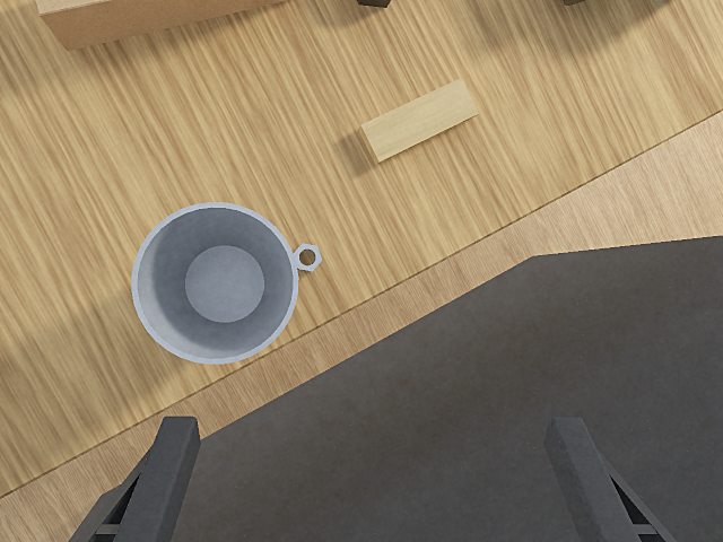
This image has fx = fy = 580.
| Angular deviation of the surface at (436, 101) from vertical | 90 deg |
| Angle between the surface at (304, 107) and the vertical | 90 deg |
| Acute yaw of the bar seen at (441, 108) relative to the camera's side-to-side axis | 28 deg |
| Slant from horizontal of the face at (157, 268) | 83 deg |
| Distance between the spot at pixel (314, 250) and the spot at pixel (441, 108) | 148 mm |
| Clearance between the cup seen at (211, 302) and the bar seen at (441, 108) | 113 mm |
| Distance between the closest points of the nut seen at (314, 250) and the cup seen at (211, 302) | 21 mm |
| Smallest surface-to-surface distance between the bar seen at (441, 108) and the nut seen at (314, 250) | 80 mm |
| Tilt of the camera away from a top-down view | 11 deg |
